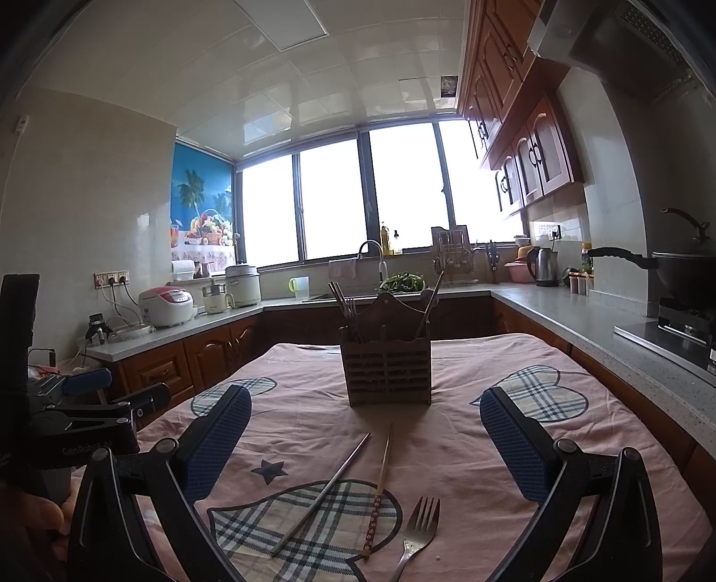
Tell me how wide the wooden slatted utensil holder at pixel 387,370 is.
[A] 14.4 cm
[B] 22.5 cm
A

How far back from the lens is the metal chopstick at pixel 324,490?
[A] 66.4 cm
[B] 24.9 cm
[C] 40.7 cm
B

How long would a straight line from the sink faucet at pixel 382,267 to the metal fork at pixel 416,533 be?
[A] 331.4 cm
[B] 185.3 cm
B

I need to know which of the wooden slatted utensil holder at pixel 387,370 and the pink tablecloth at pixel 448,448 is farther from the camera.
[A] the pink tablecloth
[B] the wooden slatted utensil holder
B

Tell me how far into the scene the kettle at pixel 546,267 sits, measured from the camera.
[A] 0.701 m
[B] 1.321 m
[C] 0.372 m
B

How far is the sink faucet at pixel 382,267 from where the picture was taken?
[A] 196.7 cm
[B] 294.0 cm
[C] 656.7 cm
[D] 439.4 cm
A

